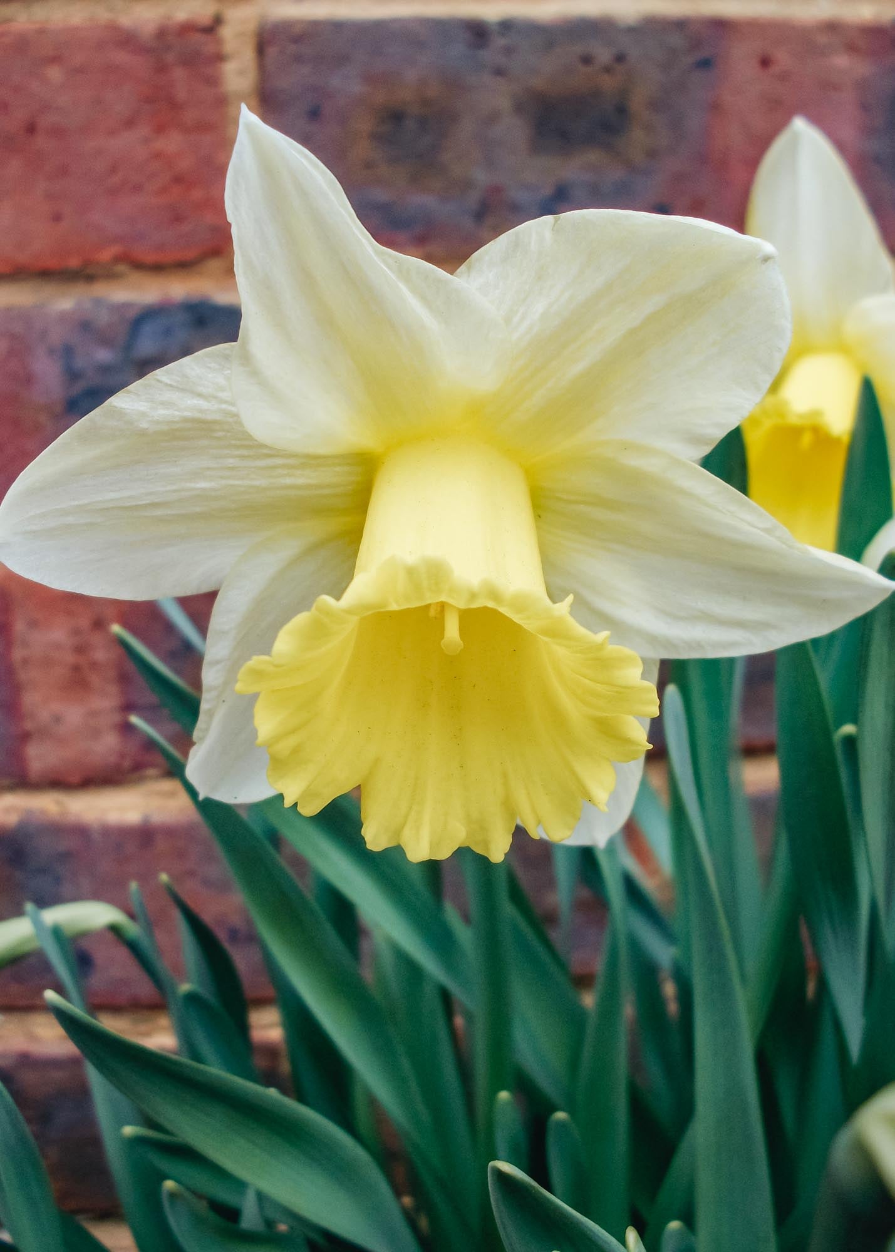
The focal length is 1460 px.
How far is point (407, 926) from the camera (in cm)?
19.3
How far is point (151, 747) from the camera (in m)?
0.29
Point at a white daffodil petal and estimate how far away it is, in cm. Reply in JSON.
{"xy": [683, 558], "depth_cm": 16.1}
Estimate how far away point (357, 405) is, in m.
0.16
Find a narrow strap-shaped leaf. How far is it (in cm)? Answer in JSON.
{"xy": [317, 966], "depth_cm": 18.2}
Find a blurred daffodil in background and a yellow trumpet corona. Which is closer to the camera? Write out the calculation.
Blurred daffodil in background: at (822, 332), depth ≈ 21.9 cm
Yellow trumpet corona: at (448, 672), depth ≈ 16.8 cm
Comparison: 16.8 < 21.9
Answer: yellow trumpet corona
